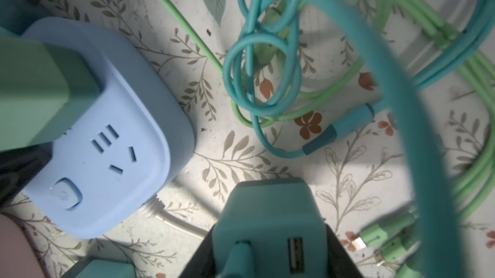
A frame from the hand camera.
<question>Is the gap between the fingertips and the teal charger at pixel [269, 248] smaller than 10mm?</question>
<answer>Nope</answer>
